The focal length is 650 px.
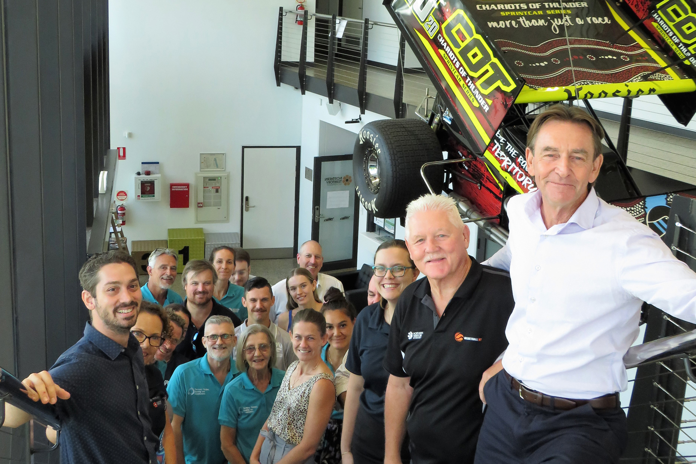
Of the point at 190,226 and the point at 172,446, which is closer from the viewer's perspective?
the point at 172,446

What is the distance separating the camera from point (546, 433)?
207 centimetres

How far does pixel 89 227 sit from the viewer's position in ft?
20.7

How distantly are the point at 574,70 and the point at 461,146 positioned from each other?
1.22 meters

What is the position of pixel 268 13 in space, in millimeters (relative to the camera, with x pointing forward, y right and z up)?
(12312, -1498, 4132)

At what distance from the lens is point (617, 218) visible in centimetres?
205

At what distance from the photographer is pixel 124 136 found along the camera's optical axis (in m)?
12.0

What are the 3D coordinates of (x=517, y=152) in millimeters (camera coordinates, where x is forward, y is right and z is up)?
(3980, 1039, 484)

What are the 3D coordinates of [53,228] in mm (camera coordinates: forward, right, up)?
(3896, -1764, 20)

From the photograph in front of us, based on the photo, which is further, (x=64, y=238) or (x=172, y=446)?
(x=64, y=238)

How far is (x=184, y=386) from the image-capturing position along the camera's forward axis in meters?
3.87

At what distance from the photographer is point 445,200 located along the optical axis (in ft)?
8.30

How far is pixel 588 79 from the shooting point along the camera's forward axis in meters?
3.58

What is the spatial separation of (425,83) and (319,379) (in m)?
7.66

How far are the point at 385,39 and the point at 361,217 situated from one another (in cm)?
411

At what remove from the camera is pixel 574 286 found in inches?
79.7

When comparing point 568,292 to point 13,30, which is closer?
point 568,292

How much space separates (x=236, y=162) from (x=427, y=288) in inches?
418

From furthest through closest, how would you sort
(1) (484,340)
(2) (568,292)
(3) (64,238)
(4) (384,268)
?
(3) (64,238)
(4) (384,268)
(1) (484,340)
(2) (568,292)

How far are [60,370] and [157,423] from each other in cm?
81

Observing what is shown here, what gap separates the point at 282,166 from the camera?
13.1 meters

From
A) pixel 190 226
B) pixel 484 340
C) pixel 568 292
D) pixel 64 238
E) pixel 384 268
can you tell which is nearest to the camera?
pixel 568 292

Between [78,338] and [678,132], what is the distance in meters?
6.29
